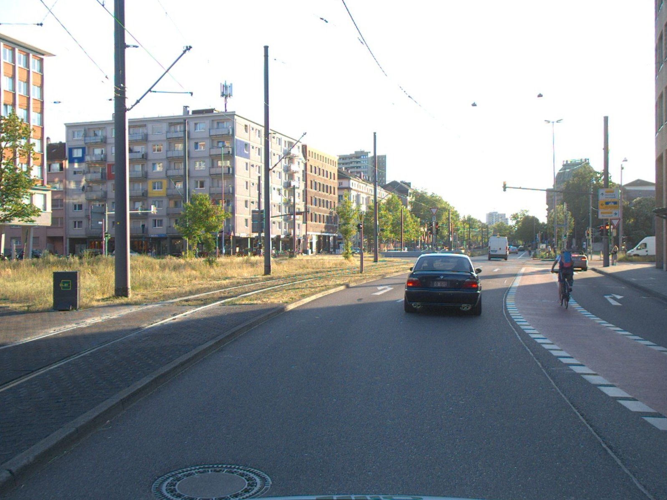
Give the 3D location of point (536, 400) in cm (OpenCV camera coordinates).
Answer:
(212, 150, 704)

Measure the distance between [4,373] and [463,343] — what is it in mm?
6873

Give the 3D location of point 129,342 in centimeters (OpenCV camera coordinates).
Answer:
(-327, 142, 1081)

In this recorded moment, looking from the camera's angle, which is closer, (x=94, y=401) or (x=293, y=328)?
(x=94, y=401)

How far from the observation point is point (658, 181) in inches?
1761

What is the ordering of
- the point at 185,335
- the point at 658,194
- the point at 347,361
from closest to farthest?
the point at 347,361 < the point at 185,335 < the point at 658,194

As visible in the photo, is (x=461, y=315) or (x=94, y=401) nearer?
(x=94, y=401)

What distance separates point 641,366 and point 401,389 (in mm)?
3830

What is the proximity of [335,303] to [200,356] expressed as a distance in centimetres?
1010

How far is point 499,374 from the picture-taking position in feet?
27.7

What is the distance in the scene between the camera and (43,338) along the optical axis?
38.0 feet

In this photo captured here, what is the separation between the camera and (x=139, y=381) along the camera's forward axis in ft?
23.6

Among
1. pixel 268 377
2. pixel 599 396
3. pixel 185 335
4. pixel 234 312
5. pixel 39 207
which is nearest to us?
pixel 599 396

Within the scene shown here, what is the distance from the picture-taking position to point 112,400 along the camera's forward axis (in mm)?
6231

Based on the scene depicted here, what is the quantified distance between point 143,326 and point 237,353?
3857 millimetres

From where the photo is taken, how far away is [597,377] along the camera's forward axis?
830cm

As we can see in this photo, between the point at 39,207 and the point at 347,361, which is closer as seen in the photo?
the point at 347,361

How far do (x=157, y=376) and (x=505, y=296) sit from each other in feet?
56.0

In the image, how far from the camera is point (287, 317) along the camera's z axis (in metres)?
15.1

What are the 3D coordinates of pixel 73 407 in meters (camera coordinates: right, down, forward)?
(-2.33, 1.35, 6.05)

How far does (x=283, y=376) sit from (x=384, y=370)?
54.6 inches

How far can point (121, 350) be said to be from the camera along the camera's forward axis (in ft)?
32.8

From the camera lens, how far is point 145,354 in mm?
9202
